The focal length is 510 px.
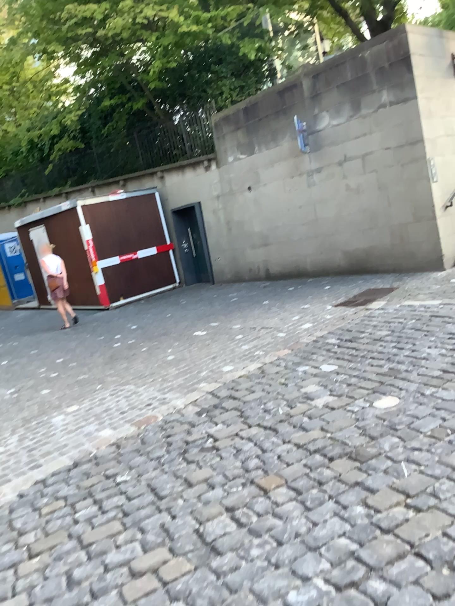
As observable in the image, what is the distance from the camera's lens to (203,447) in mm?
3248

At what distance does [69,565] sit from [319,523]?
114 centimetres

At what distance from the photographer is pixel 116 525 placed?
99.0 inches

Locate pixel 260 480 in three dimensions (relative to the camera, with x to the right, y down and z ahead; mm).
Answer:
(180, 969, 2656)

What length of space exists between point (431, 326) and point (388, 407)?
1813 mm

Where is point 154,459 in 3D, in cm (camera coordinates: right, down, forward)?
(-46, 104, 323)

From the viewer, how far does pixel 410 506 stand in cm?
214

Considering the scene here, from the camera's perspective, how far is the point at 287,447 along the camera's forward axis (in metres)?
2.97

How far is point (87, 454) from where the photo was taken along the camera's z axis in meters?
3.53

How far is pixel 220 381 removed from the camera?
4.58 meters

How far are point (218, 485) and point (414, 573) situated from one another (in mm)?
1174

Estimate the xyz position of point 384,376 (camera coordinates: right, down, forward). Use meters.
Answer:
(1.18, 0.60, 3.77)

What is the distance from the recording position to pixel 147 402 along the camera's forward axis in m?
4.40

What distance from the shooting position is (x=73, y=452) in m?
3.62

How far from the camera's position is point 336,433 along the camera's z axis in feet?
9.87

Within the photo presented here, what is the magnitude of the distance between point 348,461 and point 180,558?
3.27 ft
